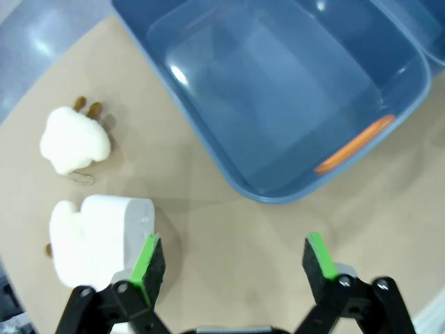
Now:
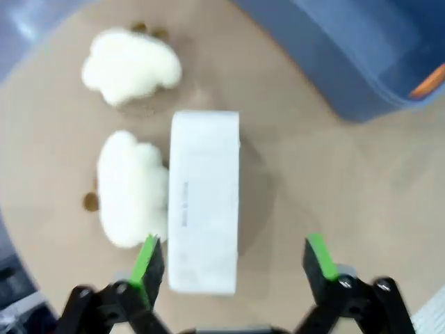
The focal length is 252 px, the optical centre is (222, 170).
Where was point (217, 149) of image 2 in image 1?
[109, 231]
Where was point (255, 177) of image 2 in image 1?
[168, 243]
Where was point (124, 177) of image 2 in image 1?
[63, 238]
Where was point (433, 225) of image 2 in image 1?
hidden
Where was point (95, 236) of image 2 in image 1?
[56, 274]
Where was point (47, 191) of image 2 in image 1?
[24, 234]
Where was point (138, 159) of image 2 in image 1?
[72, 225]
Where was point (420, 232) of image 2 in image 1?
hidden
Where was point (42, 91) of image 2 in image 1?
[19, 150]
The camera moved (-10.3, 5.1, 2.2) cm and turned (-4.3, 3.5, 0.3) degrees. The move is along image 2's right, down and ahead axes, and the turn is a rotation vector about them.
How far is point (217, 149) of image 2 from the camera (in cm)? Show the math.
Same point in image 1: (109, 231)
Lens distortion: too large to triangulate
Estimated depth ~ 16.9 cm
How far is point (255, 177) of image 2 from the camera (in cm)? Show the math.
Same point in image 1: (168, 243)
Lens distortion: small
Without the rotation = (168, 243) rotated by (4.3, -3.5, -0.3) degrees = (153, 224)
Parallax in x = 153 - 255 = -102 px
Pixels from centre = 153 - 222 = -69 px
Depth = (focal length * move right - pixels from centre * move ahead) / parallax = (252 * (-10.3) - (-69) * 2.2) / (-102) = (-2595.6 - (-151.8)) / (-102) = -2443.8 / (-102) = 24.0 cm
